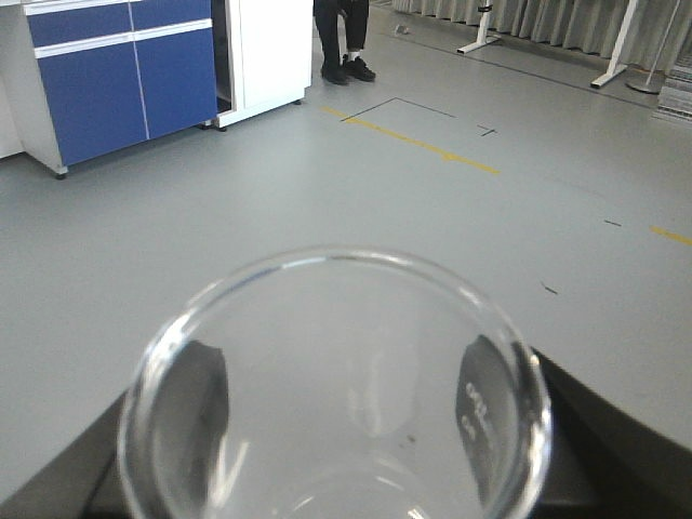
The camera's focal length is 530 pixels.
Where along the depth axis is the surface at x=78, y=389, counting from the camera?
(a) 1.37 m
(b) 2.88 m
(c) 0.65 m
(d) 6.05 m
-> (a) 1.37 m
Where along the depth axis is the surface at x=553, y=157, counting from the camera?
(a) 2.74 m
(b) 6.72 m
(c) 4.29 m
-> (a) 2.74 m
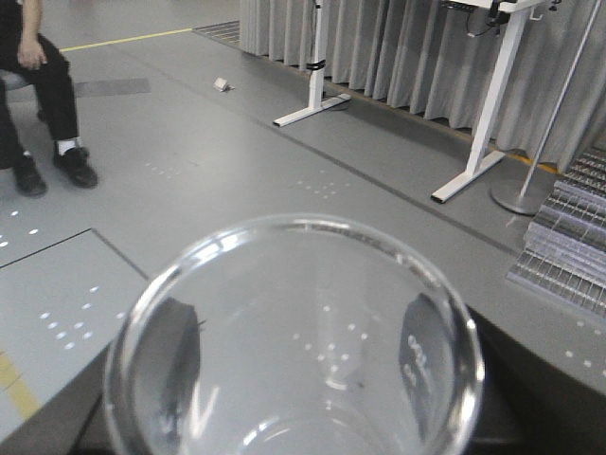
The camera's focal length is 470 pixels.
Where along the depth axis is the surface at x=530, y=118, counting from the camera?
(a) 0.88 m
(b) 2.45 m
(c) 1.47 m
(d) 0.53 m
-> (b) 2.45 m
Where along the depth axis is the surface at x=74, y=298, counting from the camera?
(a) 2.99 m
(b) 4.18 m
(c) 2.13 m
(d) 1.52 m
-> (d) 1.52 m
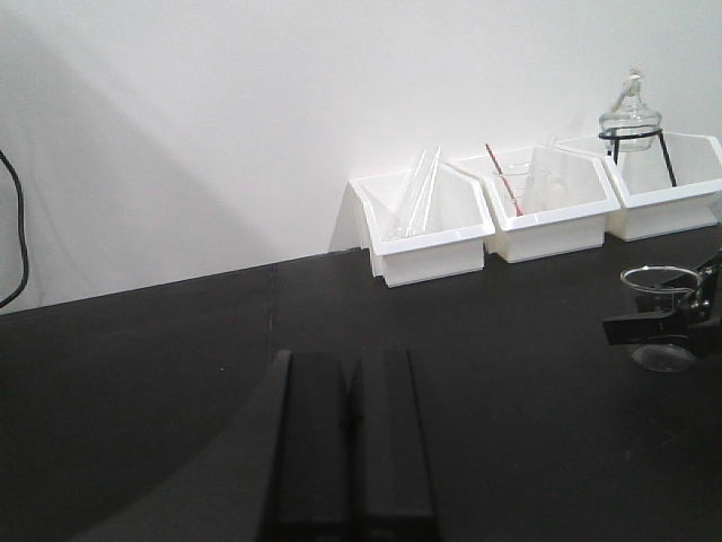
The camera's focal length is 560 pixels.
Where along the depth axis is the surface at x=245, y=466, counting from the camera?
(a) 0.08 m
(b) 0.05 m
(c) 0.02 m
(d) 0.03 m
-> (a) 0.08 m
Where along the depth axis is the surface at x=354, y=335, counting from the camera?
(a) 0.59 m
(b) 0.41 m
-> (a) 0.59 m
